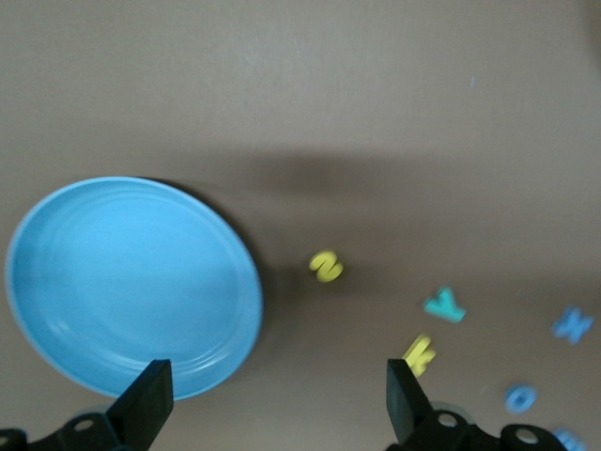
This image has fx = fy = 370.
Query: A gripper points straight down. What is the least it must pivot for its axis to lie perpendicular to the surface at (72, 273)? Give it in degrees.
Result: 9 deg
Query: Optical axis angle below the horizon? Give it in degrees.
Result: 74 deg
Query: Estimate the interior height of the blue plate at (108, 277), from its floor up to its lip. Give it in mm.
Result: 16 mm
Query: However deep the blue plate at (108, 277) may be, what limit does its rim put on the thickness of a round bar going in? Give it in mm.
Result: 187 mm
